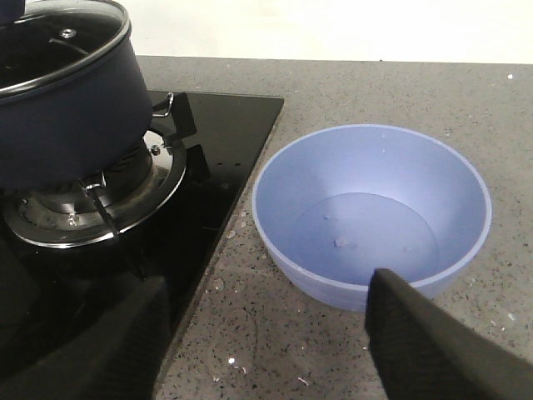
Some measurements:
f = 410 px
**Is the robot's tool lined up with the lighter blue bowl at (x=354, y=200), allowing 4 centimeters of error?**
No.

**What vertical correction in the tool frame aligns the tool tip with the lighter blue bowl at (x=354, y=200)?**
5.2 centimeters down.

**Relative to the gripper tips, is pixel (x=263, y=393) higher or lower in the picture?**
Lower.

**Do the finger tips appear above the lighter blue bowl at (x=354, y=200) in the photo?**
No.

